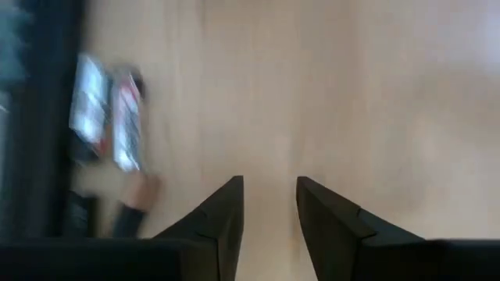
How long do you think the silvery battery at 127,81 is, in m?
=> 0.055 m end to end.
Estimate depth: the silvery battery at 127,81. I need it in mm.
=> Its depth is about 128 mm.
